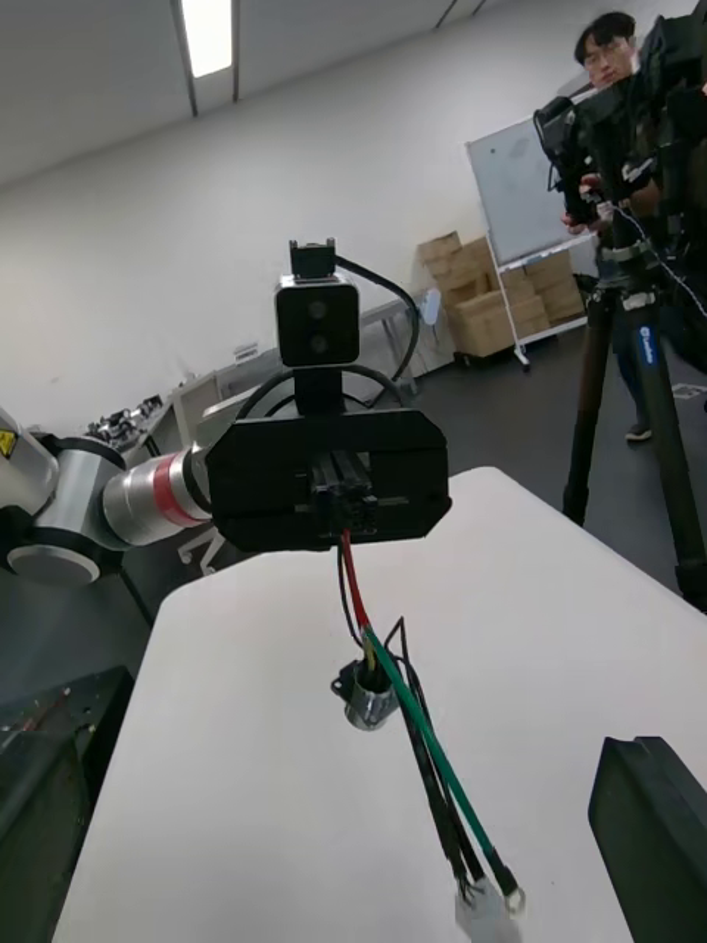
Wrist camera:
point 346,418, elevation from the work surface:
39.2 cm
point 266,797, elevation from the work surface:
0.0 cm
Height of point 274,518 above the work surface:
36.0 cm
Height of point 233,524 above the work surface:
36.5 cm
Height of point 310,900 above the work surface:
0.0 cm
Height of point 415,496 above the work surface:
34.5 cm
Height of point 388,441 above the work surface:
37.5 cm
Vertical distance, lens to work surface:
45.5 cm
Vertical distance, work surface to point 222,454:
39.8 cm
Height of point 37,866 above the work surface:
39.6 cm
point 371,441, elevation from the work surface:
37.8 cm
